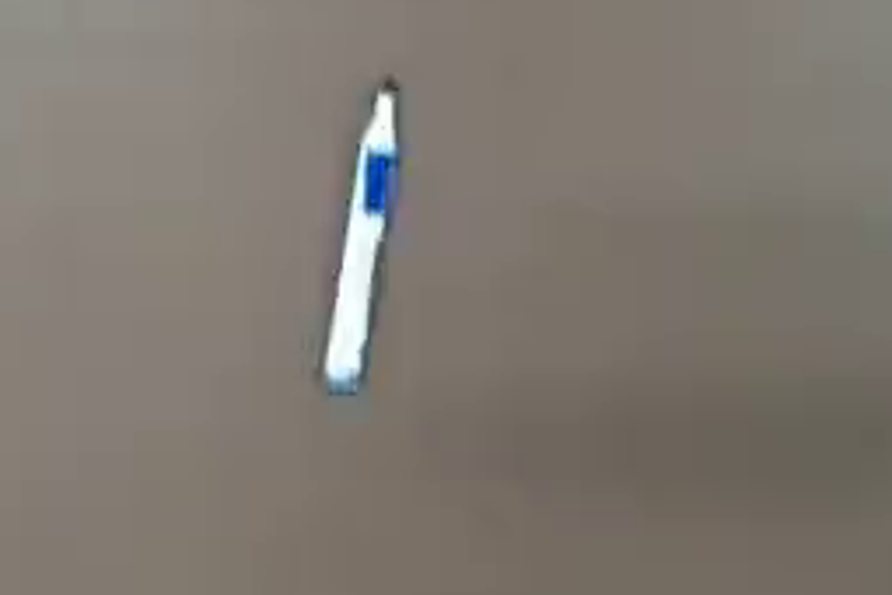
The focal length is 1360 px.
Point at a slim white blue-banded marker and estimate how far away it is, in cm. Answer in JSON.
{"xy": [383, 148], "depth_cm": 57.8}
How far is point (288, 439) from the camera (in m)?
0.604
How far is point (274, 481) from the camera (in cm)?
60.6
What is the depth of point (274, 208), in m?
0.592
